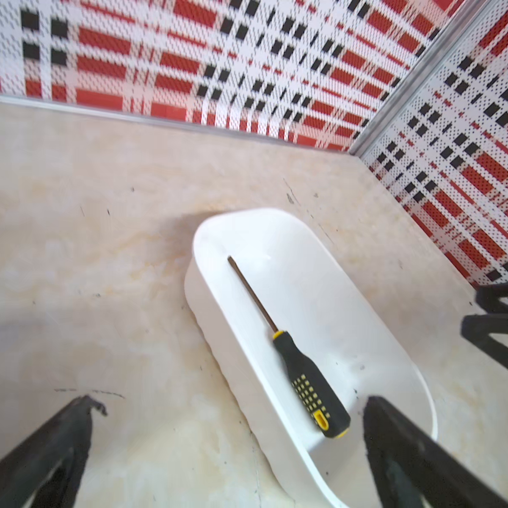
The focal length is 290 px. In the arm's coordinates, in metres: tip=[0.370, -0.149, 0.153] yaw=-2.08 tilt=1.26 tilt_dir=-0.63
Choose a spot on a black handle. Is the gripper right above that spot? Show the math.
Black handle: at (303, 378)
Spot straight below the gripper: (144, 482)
Offset right in the image: about 0.126 m
Offset up in the image: about 0.074 m
Image right, in the arm's axes = (cos(yaw), sin(yaw)) = (cos(-2.08), sin(-2.08)) = (-0.487, -0.873)
Image up, in the arm's axes = (-sin(yaw), cos(yaw)) = (0.873, -0.487)
Move = offset right * image right + offset up * image up = 0.126 * (-0.487, -0.873) + 0.074 * (0.873, -0.487) = (0.003, -0.146) m
Target = tip + move = (0.370, -0.149) + (0.003, -0.146) = (0.373, -0.295) m
Distance to move = sqrt(0.003^2 + (-0.146)^2) = 0.146 m
Lined up (within 0.02 m)? 0.146 >= 0.02, so no
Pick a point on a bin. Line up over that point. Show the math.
Bin: at (335, 307)
Spot straight below the gripper: (144, 482)
Offset right in the image: about 0.174 m
Offset up in the image: about 0.148 m
Image right, in the arm's axes = (cos(yaw), sin(yaw)) = (cos(-2.08), sin(-2.08)) = (-0.487, -0.873)
Image up, in the arm's axes = (-sin(yaw), cos(yaw)) = (0.873, -0.487)
Move = offset right * image right + offset up * image up = 0.174 * (-0.487, -0.873) + 0.148 * (0.873, -0.487) = (0.044, -0.224) m
Target = tip + move = (0.370, -0.149) + (0.044, -0.224) = (0.414, -0.373) m
Distance to move = sqrt(0.044^2 + (-0.224)^2) = 0.228 m
Lined up already (within 0.02 m)? 0.228 >= 0.02, so no
